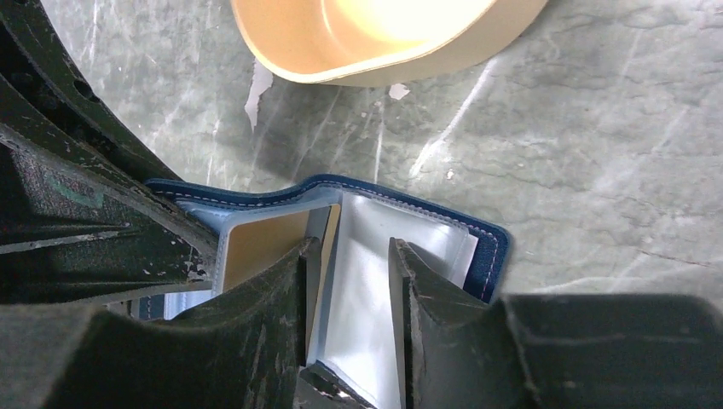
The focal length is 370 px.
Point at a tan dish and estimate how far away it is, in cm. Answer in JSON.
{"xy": [362, 43], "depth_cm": 14.6}
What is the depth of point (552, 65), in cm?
11.3
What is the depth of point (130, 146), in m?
0.127
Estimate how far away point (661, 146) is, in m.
0.101
